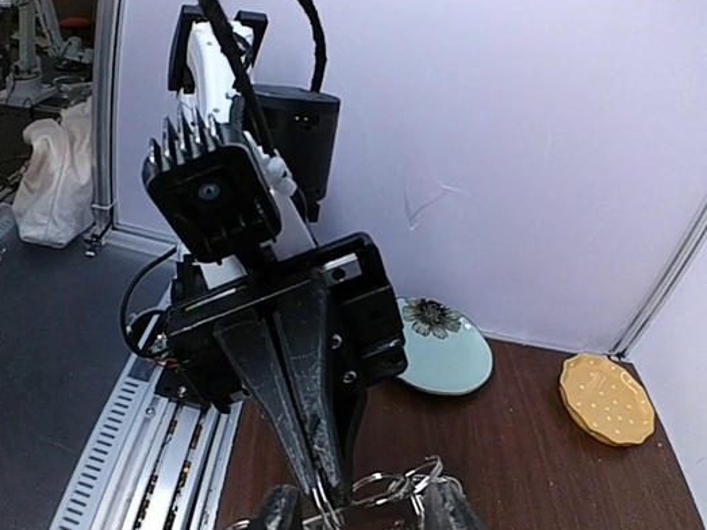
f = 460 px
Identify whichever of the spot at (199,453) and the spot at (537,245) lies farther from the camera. The spot at (537,245)
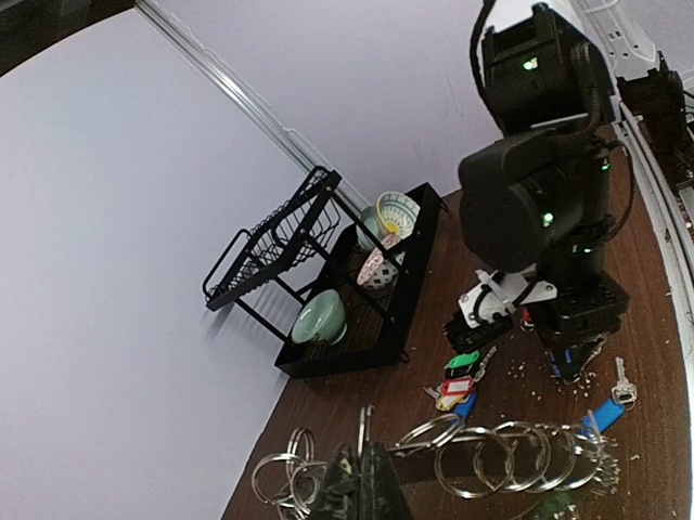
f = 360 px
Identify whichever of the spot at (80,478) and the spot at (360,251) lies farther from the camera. The spot at (360,251)
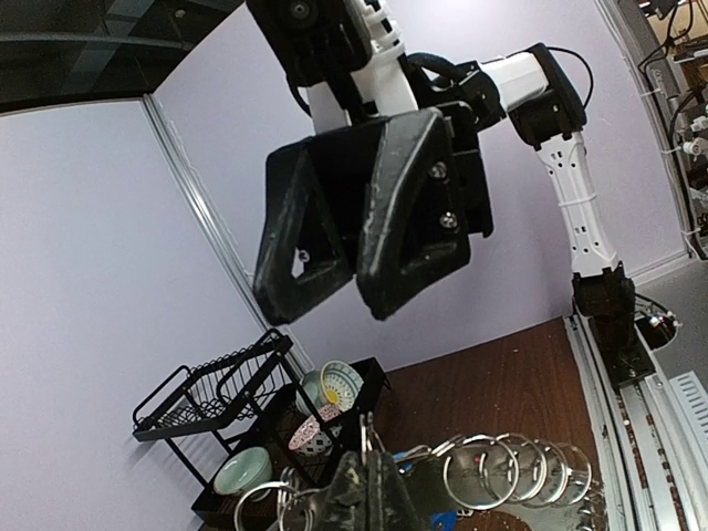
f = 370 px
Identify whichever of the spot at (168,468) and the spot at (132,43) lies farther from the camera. The spot at (132,43)
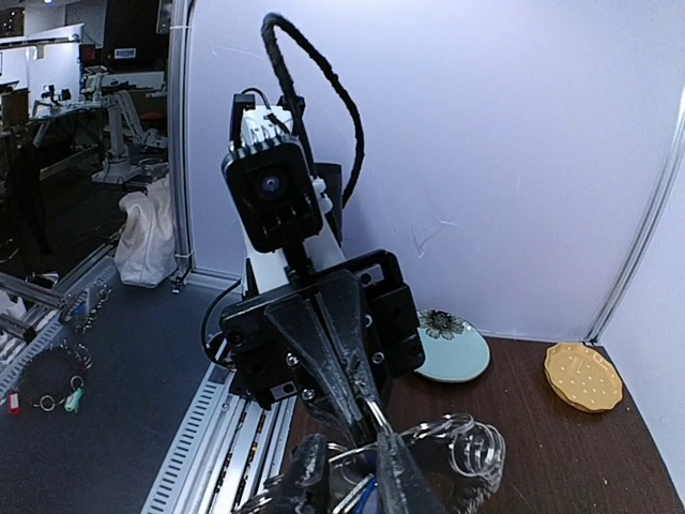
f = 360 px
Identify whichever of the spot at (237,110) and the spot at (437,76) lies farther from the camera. The spot at (437,76)
